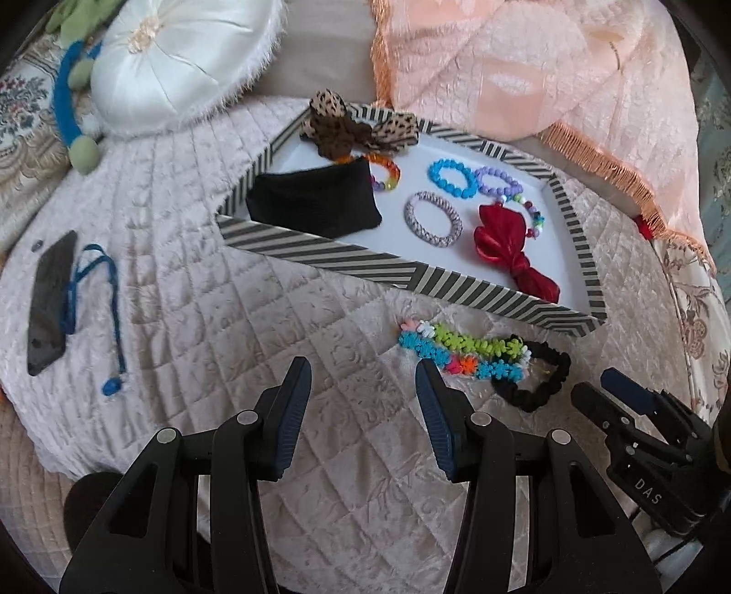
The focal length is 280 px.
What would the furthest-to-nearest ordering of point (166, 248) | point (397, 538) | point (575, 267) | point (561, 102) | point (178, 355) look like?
point (561, 102) → point (575, 267) → point (166, 248) → point (178, 355) → point (397, 538)

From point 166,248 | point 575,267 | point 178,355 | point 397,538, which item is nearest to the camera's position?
point 397,538

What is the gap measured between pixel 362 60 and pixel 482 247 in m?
0.391

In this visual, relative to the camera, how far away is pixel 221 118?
31.9cm

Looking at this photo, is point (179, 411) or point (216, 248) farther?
point (216, 248)

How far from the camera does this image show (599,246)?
287mm

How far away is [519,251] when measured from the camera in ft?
0.703

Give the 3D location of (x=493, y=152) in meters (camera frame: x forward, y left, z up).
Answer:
(0.294, -0.166, 0.186)

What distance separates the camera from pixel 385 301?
0.198m

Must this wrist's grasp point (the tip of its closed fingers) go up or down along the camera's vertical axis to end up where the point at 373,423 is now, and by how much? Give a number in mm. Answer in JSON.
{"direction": "down", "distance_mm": 38}

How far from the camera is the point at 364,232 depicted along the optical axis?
0.224 meters

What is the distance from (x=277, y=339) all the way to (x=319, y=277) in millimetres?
55

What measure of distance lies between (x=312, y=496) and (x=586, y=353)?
25.4 centimetres

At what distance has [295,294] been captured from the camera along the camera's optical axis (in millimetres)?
192

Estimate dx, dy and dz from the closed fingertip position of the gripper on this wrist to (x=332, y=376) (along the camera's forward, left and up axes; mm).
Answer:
(36, 17, -12)

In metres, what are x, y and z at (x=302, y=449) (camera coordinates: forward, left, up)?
(0.142, 0.034, -0.085)

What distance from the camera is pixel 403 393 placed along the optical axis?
166 mm

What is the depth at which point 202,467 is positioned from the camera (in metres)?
0.062

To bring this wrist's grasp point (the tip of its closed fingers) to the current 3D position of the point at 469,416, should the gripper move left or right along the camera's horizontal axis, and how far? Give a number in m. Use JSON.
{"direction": "right", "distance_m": 0.033}

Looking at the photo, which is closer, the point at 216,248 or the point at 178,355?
the point at 178,355

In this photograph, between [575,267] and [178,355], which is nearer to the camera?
[178,355]

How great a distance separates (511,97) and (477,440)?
0.465m

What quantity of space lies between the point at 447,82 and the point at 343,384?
1.465ft

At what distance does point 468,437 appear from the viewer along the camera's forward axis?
0.071 metres

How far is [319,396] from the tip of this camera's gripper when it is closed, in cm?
4.3

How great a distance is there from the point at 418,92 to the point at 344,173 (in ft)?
0.950

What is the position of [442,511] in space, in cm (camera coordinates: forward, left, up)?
(13.0, -4.8, -12.7)
